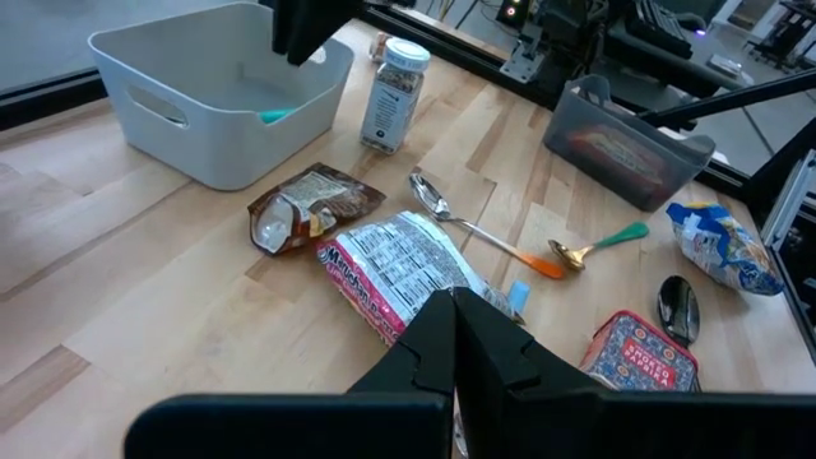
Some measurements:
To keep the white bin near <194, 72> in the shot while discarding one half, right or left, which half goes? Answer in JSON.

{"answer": "right"}

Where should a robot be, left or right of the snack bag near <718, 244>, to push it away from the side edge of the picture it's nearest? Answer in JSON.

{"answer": "right"}

